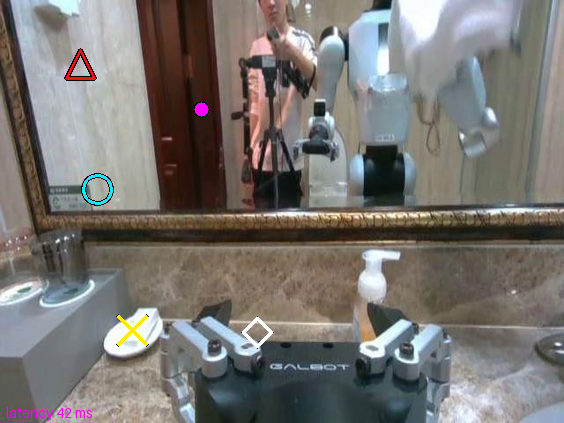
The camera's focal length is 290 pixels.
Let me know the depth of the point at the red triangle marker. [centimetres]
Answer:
85.2 cm
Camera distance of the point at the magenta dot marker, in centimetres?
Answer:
160.4 cm
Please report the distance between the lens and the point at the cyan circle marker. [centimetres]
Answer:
90.0 cm
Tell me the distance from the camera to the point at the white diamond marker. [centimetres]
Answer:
58.1 cm
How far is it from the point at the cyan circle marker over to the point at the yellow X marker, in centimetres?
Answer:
50.3 cm
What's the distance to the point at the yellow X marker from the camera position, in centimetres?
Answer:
56.0 cm
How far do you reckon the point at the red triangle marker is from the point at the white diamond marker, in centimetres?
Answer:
80.2 cm
